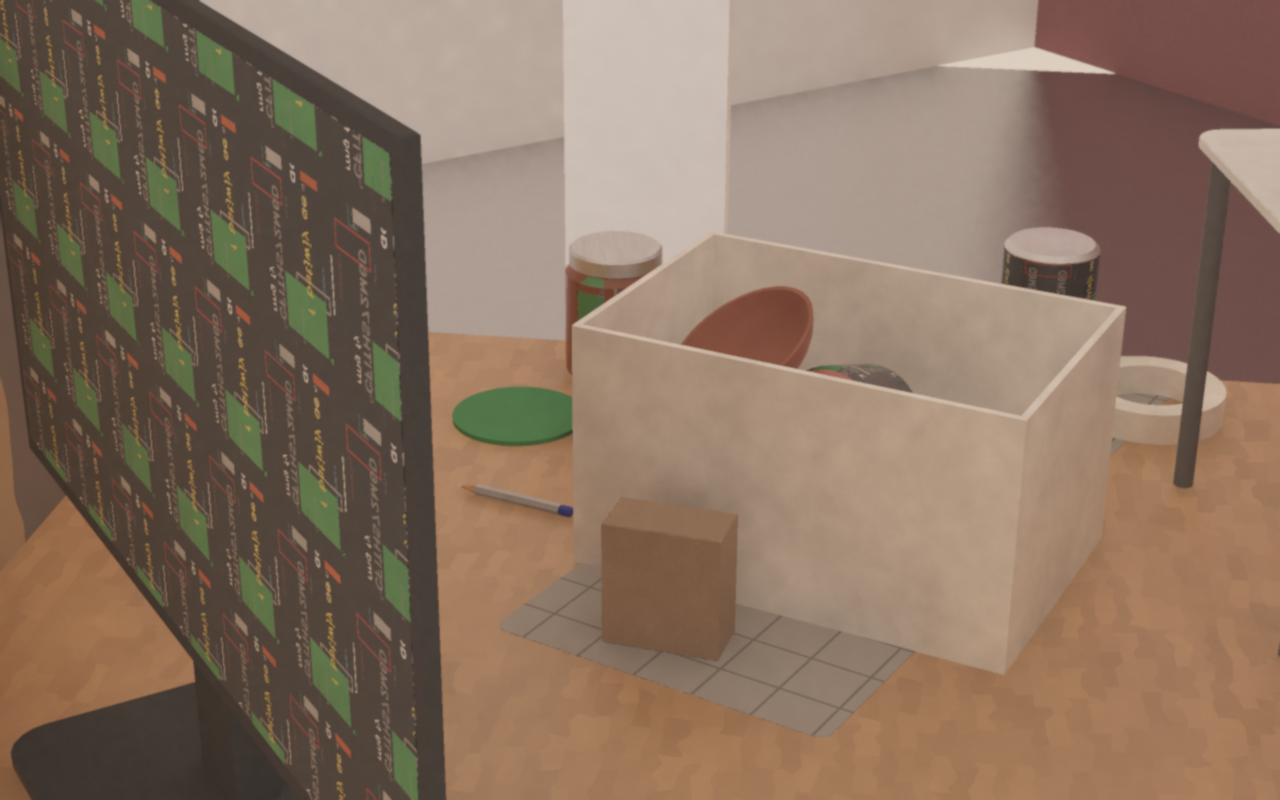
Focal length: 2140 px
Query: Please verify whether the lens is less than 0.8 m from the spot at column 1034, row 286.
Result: No.
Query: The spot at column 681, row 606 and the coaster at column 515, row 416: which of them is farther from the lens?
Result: The coaster at column 515, row 416.
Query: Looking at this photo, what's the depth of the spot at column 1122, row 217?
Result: Roughly 4.83 m.
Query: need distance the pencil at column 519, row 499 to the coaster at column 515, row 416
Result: Roughly 0.14 m.
